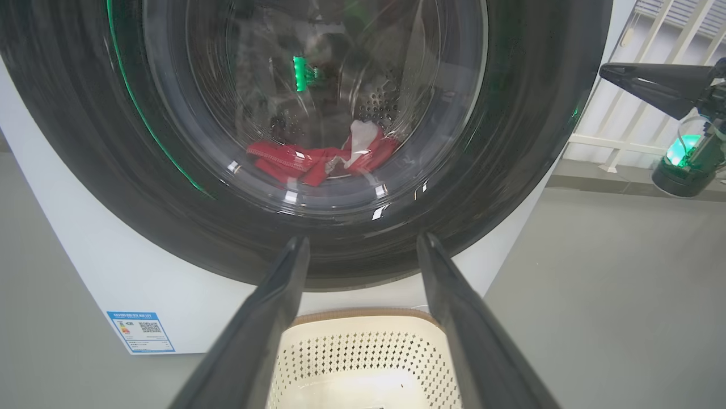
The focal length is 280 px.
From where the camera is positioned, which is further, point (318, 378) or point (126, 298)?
point (318, 378)

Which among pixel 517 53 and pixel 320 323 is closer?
pixel 517 53

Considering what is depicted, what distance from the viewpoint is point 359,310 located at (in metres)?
0.446

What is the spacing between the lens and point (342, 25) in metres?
0.296

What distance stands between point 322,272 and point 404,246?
108 millimetres

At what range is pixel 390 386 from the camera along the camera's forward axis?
48.9 centimetres

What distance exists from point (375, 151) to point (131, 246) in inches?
12.95

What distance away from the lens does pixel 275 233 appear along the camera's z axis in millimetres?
327

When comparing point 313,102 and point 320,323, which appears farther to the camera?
point 320,323

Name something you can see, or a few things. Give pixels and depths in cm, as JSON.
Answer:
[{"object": "washing machine door", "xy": [510, 142], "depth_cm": 28.4}, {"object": "clothes", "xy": [317, 162], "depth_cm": 38.9}, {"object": "perforated steel drum", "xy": [374, 104], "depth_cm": 35.9}, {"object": "blue label", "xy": [140, 331], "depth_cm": 41.5}]

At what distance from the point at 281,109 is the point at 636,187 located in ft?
5.814

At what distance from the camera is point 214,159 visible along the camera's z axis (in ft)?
0.993

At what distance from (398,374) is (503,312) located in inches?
12.99

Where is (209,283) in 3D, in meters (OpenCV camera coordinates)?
(-0.212, 0.087, 0.377)

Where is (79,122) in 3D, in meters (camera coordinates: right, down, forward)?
(-0.236, -0.081, 0.217)

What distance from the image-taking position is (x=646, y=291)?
804mm

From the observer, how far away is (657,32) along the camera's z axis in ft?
3.444

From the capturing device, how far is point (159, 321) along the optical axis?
1.335 ft
